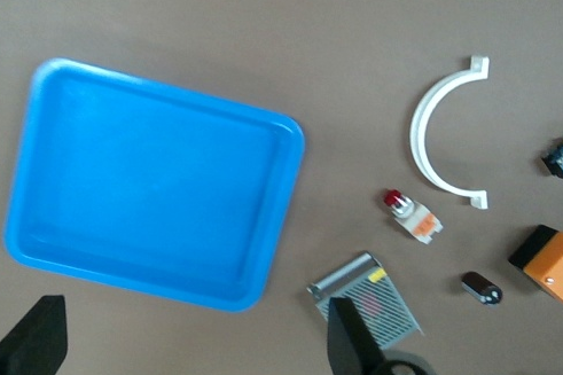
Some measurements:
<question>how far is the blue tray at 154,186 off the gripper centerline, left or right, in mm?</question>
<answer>left: 82</answer>
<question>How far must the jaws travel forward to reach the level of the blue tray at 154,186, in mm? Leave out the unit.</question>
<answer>414</answer>
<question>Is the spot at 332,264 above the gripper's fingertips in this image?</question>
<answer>yes</answer>
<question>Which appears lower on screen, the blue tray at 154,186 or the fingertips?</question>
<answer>the fingertips</answer>
